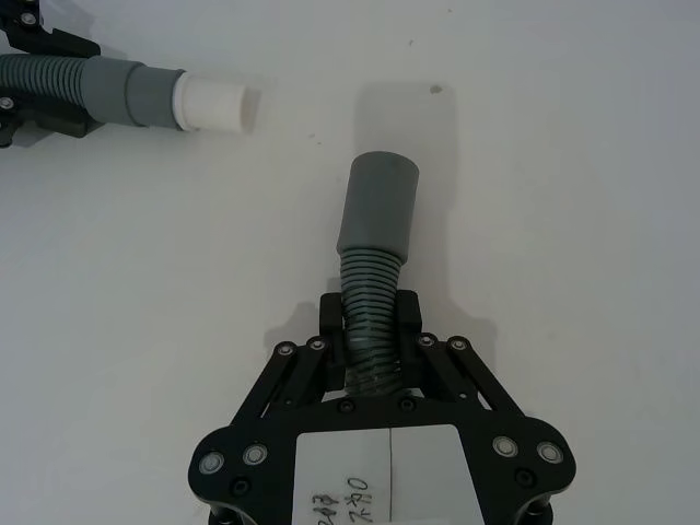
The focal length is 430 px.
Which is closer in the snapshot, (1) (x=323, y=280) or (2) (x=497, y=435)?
(2) (x=497, y=435)

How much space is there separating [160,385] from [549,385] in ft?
0.539

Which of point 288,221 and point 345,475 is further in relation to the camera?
point 288,221

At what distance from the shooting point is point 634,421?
0.567 feet

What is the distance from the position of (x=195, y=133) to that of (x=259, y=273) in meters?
0.079

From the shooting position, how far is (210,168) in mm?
207

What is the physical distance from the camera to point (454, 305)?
187 mm

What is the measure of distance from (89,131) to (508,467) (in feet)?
0.740

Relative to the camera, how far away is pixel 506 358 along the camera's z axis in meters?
0.182

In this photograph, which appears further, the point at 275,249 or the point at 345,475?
the point at 275,249

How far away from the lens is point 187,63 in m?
0.215

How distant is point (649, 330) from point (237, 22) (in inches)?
9.52

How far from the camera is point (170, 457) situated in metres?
0.174

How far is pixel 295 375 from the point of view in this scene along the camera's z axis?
0.142 metres

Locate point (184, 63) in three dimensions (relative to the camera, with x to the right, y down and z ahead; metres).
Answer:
(-0.085, -0.100, 0.215)

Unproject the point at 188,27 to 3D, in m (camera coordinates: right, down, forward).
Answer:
(-0.084, -0.120, 0.218)

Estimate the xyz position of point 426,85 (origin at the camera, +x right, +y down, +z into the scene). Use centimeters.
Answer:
(3.5, -8.5, 20.5)

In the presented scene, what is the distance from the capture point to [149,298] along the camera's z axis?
0.194 metres

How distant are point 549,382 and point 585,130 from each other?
0.383ft

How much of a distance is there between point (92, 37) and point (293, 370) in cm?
20.6

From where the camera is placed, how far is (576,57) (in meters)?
0.204
